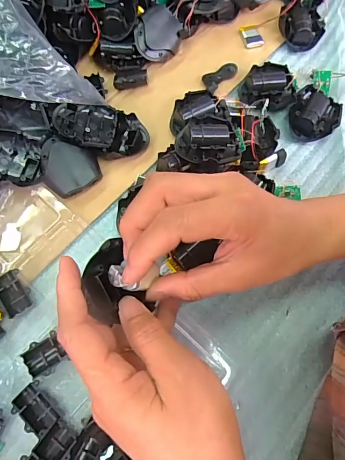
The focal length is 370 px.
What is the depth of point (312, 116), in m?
0.375
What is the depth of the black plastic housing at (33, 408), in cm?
28.9
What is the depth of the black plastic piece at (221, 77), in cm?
41.4
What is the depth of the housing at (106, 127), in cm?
37.3
